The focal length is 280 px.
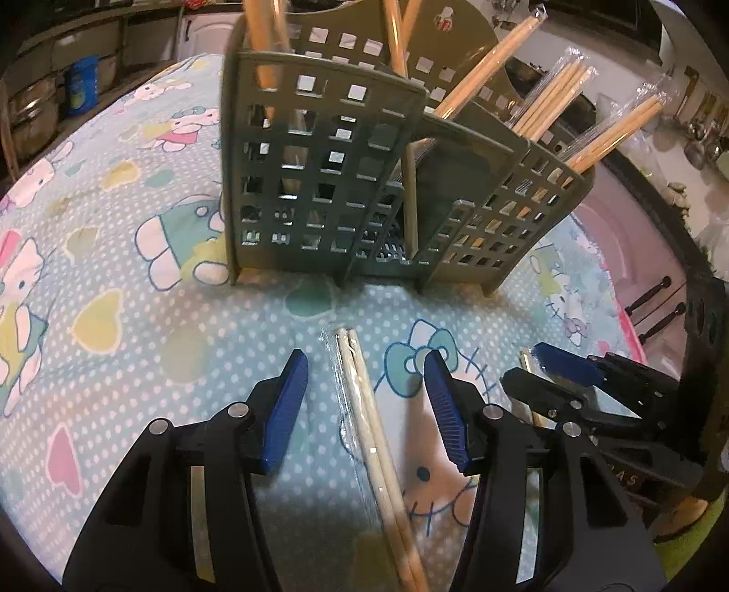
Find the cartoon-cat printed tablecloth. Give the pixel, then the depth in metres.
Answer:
[137, 296], 0.105 metres

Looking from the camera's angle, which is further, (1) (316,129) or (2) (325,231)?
(2) (325,231)

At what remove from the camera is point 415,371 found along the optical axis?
135 millimetres

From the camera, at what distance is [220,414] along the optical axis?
0.072m

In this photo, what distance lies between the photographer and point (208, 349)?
108 mm

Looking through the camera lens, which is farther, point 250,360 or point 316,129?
point 250,360

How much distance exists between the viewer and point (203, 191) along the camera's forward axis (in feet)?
0.514

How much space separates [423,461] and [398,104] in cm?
14.3

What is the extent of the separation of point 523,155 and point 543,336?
0.484ft

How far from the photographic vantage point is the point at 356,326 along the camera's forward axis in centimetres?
13.9

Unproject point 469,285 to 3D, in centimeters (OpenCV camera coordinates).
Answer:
(7.3, -0.4, 18.6)

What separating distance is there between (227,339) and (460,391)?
9.8 centimetres

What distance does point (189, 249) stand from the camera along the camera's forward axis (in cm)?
13.1

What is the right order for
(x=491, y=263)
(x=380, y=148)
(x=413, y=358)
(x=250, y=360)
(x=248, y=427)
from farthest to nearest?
(x=491, y=263) → (x=413, y=358) → (x=250, y=360) → (x=380, y=148) → (x=248, y=427)

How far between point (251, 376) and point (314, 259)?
0.211ft

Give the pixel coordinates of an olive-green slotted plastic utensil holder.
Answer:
(319,182)

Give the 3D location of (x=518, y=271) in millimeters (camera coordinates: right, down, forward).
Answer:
(135, -17, 219)

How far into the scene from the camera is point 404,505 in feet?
0.305

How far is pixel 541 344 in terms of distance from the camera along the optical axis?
0.167 metres
